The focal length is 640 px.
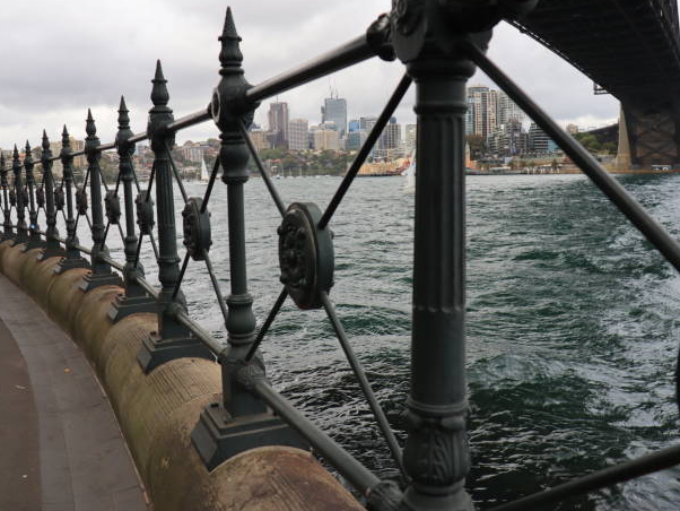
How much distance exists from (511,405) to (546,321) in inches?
200

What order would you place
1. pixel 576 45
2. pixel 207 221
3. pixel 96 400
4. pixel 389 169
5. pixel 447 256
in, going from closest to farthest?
pixel 447 256, pixel 207 221, pixel 96 400, pixel 576 45, pixel 389 169

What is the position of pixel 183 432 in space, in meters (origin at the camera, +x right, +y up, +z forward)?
(-0.67, -0.76, 2.75)

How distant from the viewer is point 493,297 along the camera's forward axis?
1641 centimetres

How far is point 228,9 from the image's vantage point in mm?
2621

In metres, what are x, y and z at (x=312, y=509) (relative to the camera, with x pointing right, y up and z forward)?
(-0.09, -0.80, 2.03)

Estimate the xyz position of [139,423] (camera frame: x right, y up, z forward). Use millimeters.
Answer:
(-985, -824, 3154)

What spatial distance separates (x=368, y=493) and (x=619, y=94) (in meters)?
59.1

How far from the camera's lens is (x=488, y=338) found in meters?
12.7

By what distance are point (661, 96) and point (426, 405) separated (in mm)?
61458

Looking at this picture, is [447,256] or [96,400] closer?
[447,256]

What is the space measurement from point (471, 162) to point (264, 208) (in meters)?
20.3

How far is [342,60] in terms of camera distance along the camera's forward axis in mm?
1741

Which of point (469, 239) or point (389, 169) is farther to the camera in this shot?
point (389, 169)

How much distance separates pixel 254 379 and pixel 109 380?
6.19 feet

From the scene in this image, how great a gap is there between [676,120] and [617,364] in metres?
57.8

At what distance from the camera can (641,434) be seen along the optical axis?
8485 mm

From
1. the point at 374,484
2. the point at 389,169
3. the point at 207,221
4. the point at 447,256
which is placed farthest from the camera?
the point at 389,169

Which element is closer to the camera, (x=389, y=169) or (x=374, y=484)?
(x=374, y=484)

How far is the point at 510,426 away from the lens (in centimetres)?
875

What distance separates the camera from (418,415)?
135cm

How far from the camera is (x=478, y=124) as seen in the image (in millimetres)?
52843

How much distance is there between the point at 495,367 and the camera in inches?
431
